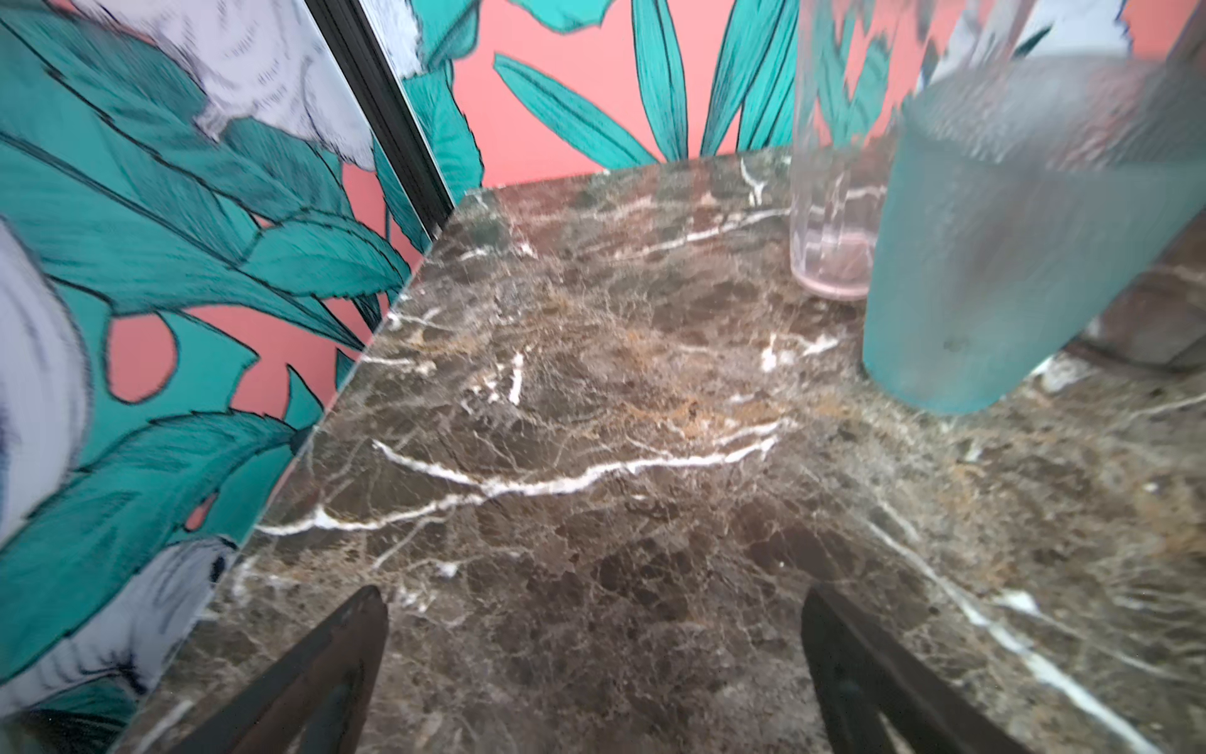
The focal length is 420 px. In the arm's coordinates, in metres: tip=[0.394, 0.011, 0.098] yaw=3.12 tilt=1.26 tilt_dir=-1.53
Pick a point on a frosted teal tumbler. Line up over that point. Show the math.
Frosted teal tumbler: at (997, 262)
Where the gripper would land: (638, 684)
Error right in the picture ≈ 0.132 m
Error up in the picture ≈ 0.084 m
Picture right, in the arm's axes = (cos(yaw), sin(yaw)) = (cos(3.12), sin(3.12)) = (-1.000, 0.022)
Picture up, in the arm's axes = (-sin(yaw), cos(yaw)) = (-0.022, -1.000)
Move = error right * picture right + error up * picture up = 0.132 * (-1.000, 0.022) + 0.084 * (-0.022, -1.000) = (-0.134, -0.081) m
Target = tip + move = (0.394, 0.011) + (-0.134, -0.081) = (0.260, -0.070) m
Length of the move = sqrt((-0.134)^2 + (-0.081)^2) = 0.157 m
Lined up already (within 0.02 m)? 0.157 >= 0.02, so no
